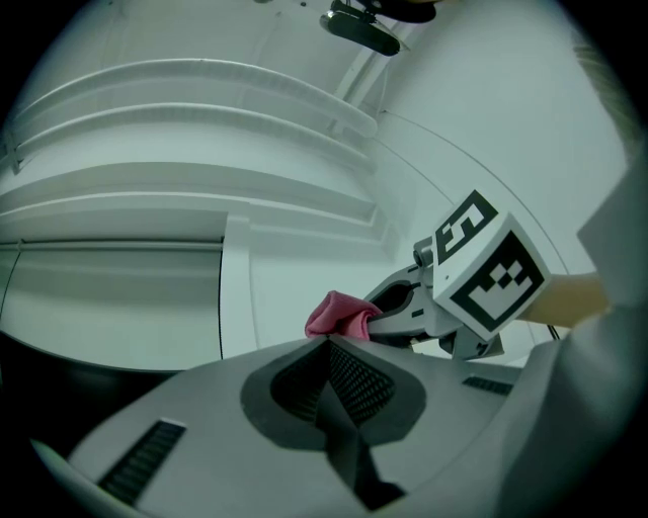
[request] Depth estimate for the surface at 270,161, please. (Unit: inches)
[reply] 29.9 inches
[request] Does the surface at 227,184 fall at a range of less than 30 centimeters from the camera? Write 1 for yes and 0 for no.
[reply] 0
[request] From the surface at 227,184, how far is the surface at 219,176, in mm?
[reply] 56 millimeters
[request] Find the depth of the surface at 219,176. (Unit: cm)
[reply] 58.9 centimeters
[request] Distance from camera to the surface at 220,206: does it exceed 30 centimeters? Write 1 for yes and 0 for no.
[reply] 1
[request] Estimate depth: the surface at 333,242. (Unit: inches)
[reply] 33.2 inches
